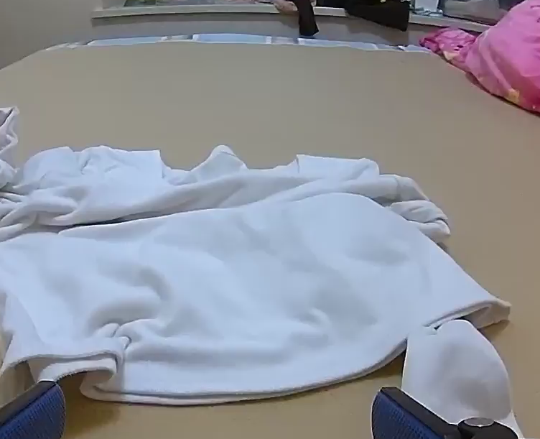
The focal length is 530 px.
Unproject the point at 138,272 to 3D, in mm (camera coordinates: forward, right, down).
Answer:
(418, -104, 42)

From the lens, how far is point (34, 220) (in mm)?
497

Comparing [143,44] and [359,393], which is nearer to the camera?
[359,393]

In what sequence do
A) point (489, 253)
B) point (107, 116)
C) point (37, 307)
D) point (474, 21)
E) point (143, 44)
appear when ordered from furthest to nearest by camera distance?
point (474, 21), point (143, 44), point (107, 116), point (489, 253), point (37, 307)

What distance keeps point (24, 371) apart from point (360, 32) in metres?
1.995

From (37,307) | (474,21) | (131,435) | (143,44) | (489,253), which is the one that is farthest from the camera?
(474,21)

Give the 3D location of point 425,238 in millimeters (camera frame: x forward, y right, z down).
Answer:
(457, 136, 15)

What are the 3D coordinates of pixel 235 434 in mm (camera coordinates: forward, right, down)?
(300, -19, 126)

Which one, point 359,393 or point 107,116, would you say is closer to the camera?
point 359,393

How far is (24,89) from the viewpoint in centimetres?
105.9

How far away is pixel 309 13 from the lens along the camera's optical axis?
199.3 cm

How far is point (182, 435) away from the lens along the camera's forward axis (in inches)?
11.68

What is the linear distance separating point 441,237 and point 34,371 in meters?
0.379

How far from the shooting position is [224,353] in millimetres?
347

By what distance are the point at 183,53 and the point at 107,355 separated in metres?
1.159

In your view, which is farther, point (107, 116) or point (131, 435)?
point (107, 116)

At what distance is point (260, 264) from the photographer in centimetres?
44.2

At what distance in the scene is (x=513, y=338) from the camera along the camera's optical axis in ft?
1.291

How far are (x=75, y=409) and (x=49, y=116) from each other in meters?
0.687

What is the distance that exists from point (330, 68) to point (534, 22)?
51.0 cm

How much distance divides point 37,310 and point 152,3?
2.009m

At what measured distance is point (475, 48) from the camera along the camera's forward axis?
1.248 meters

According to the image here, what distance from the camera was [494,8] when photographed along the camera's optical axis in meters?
2.003
